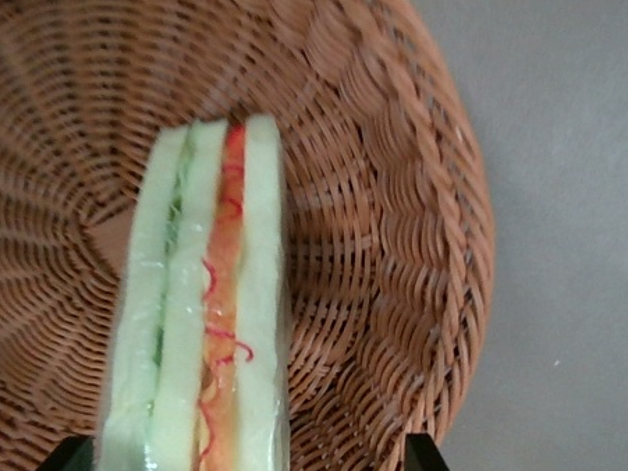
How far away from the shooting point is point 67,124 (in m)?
0.23

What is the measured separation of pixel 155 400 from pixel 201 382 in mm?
13

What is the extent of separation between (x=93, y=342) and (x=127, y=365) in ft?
0.38

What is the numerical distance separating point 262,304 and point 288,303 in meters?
0.06

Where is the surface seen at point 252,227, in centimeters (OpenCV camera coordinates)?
(-1.8, -0.2, 16.4)

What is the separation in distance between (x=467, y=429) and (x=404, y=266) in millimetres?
101

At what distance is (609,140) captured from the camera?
0.21 meters

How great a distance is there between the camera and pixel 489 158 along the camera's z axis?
0.22 meters

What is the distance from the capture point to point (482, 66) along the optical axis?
211mm

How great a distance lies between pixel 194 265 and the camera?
0.16 m

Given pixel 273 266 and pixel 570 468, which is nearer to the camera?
pixel 273 266

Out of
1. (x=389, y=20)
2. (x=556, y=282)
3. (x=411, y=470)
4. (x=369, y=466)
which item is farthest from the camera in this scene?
(x=556, y=282)

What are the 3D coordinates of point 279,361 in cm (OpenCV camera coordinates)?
(-1.0, 3.5, 15.3)

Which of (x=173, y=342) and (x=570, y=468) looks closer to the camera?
(x=173, y=342)

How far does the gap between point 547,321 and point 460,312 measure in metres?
0.07

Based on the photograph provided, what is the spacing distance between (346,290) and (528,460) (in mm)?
125

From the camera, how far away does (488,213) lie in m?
0.17

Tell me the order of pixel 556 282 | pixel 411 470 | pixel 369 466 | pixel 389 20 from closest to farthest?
pixel 411 470 → pixel 389 20 → pixel 369 466 → pixel 556 282

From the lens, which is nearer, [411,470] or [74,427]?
[411,470]

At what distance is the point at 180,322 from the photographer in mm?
155

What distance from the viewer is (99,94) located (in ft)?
0.74

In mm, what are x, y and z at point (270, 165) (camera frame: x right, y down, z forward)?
(-14, -23, 174)

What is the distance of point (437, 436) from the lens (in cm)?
19.4
